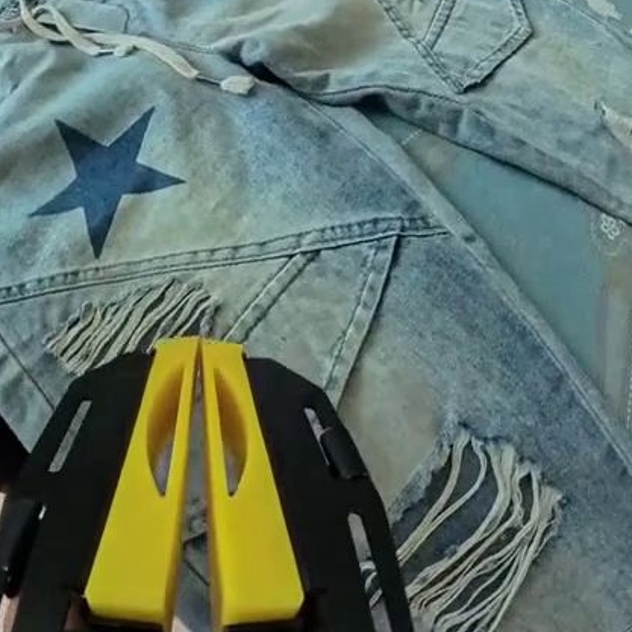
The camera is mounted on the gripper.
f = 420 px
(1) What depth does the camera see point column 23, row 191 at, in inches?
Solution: 11.7 inches.
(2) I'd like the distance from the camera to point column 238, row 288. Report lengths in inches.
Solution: 10.8 inches.
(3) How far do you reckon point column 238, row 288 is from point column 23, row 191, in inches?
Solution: 8.5 inches.
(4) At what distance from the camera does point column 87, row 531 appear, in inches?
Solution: 2.3 inches.
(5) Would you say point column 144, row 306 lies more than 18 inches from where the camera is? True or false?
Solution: False.
